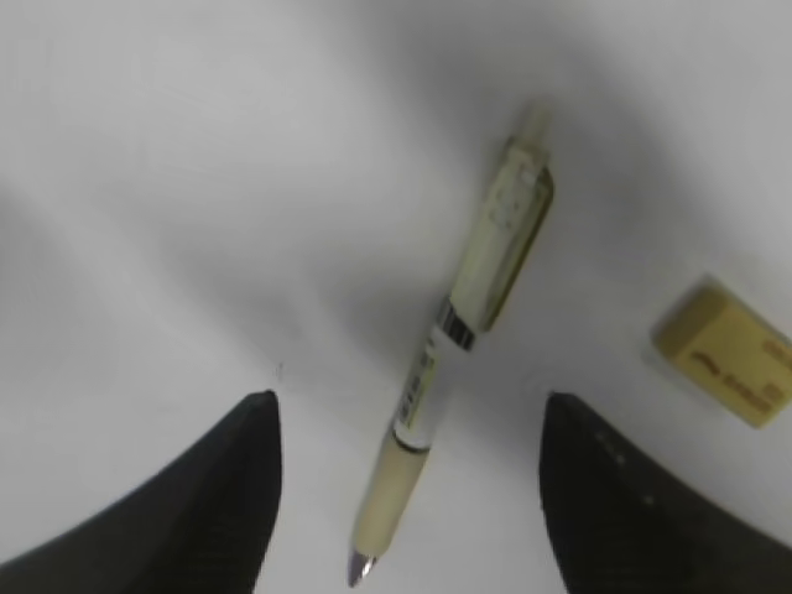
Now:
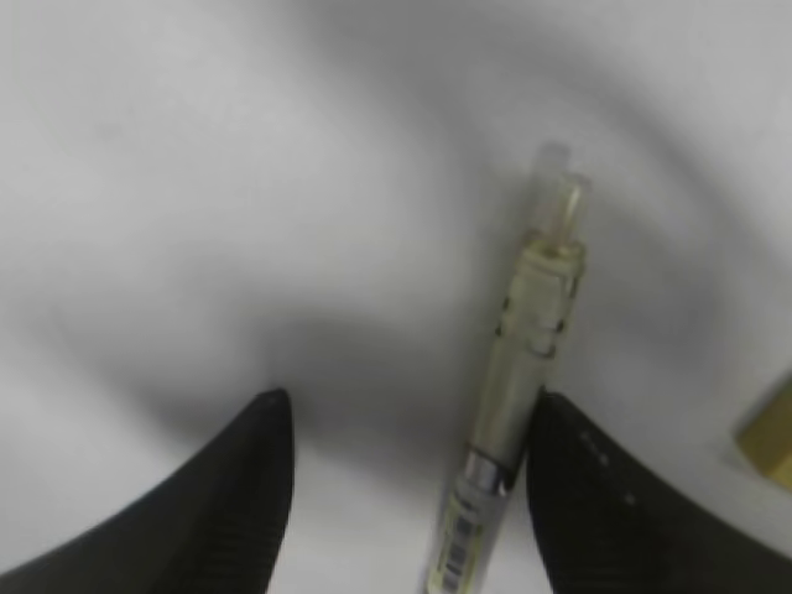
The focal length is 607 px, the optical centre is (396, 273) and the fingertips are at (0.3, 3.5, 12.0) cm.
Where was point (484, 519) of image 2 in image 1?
[437, 355]
